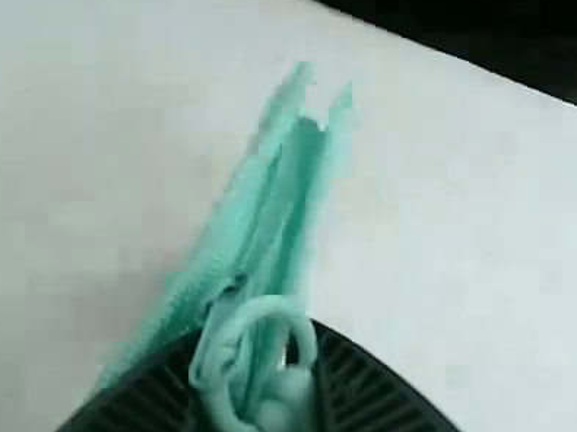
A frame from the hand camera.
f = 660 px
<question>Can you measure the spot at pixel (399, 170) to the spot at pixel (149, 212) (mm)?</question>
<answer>157</answer>
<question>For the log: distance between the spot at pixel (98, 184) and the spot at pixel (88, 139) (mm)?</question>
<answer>31</answer>
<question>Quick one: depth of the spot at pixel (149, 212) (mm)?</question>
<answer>387</answer>
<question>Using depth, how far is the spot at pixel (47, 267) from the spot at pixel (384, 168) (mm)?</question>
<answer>209</answer>
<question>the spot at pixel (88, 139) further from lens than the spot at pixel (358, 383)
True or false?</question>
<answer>true</answer>
